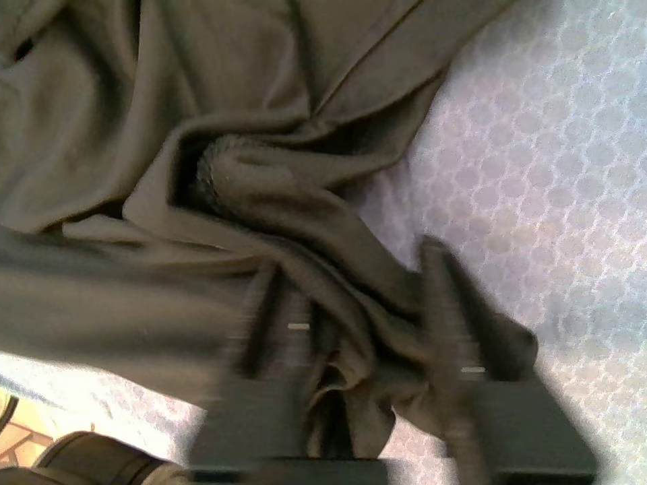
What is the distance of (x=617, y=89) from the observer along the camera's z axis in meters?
0.109

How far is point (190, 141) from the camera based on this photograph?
120 mm

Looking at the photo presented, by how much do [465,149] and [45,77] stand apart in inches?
5.15

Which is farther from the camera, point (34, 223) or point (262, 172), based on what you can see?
point (34, 223)

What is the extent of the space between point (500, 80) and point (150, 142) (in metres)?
0.101

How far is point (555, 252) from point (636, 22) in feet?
0.201

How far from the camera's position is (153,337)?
0.481 feet

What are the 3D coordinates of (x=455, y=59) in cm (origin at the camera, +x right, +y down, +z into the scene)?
(3.6, -5.0, 11.9)

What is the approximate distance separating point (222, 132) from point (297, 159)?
2.3 cm

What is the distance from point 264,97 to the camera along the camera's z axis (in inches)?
4.60

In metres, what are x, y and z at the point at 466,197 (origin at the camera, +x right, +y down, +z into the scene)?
(0.043, -0.014, 0.133)

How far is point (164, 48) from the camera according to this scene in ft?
0.391

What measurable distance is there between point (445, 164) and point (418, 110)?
2.2 cm

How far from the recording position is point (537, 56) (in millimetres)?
114

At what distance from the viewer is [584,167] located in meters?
0.117

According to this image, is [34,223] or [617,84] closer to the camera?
[617,84]

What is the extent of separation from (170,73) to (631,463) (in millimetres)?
184

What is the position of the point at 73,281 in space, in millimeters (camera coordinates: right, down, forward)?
(-87, 13, 150)

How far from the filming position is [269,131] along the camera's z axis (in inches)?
4.51

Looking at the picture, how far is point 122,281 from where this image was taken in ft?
0.472
